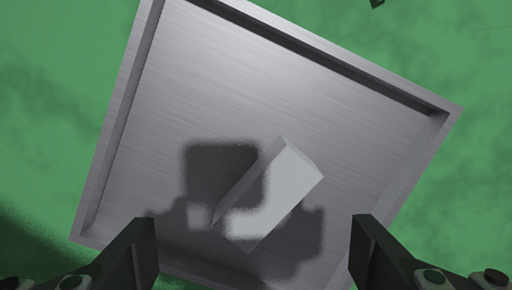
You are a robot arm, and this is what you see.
1. does the tray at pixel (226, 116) fall within 2 inches of gripper tips
Return a boolean.
False
2. Quick one: fingertip distance to the box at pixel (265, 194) in inches? Number only.
2.4
3. fingers -> point (187, 19): lateral, vertical, depth in inches? Number only. Use signs: + is right and up and forward.
-1.5, 3.7, 3.5
4. How far to the side of the end effector does point (52, 119) lie in inches? Number only. Count right as positive.
-5.2
5. Left or right of the claw is point (13, 266)?
left
6. I'm the arm. In my wrist camera, how far is point (52, 119) above or below where I'm pointing in inches? Number only. Positive means up.
1.3
7. Q: Based on the wrist camera image, which vertical direction must the end effector shift to point directly at point (13, 266)?
down
